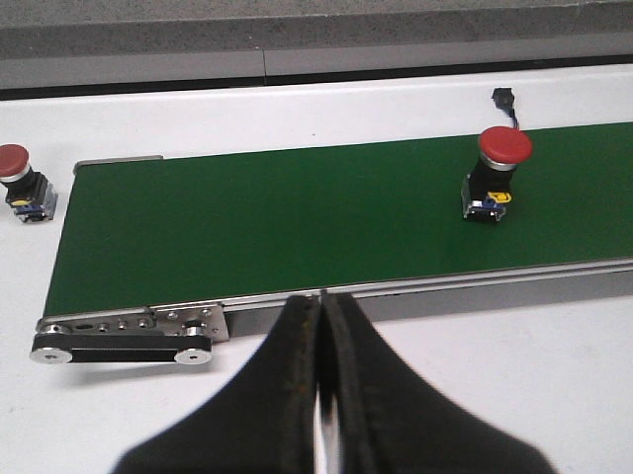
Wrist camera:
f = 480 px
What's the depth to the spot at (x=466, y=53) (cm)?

61.3 cm

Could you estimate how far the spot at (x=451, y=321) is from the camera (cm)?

42.8 cm

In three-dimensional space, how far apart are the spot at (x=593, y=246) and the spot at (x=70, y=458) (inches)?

17.0 in

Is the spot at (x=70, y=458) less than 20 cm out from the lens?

no

